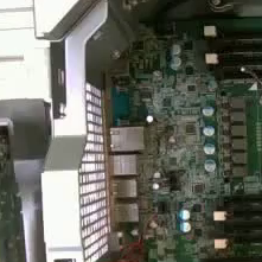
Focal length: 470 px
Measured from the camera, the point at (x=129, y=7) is 11 inches away.
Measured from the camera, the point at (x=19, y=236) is 14 inches away.
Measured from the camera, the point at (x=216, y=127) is 14 inches away.
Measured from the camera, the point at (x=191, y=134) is 14 inches away.
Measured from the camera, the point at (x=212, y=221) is 14 inches away.
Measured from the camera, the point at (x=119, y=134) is 13 inches away.
